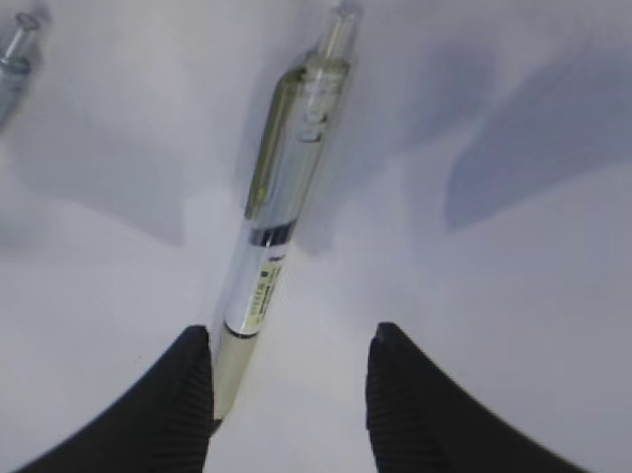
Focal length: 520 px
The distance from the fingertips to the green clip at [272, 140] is 50 mm.
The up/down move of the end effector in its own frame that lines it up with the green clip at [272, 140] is 39 mm up.
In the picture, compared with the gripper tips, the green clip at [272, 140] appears higher.
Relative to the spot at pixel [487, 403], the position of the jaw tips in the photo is higher.
